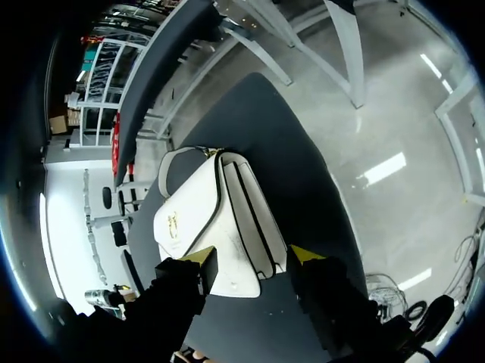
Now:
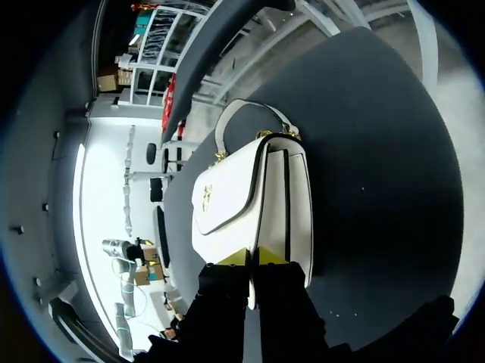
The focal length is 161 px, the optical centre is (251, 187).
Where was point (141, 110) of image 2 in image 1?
[91, 151]
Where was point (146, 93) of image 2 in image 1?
[94, 132]
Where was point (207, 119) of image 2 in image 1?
[153, 153]
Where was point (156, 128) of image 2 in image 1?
[108, 170]
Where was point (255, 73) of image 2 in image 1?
[194, 100]
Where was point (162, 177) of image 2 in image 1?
[122, 220]
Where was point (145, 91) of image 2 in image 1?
[93, 131]
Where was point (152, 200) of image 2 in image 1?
[117, 244]
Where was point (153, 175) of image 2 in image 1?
[113, 219]
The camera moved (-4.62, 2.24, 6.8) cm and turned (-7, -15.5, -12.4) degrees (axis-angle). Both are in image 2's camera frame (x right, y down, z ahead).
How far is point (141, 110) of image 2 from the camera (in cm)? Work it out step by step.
In image 1: (91, 151)
Lens distortion: too large to triangulate
Depth ≈ 271.7 cm
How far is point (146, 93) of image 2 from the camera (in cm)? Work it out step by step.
In image 1: (94, 132)
Lens distortion: too large to triangulate
Depth ≈ 276.1 cm
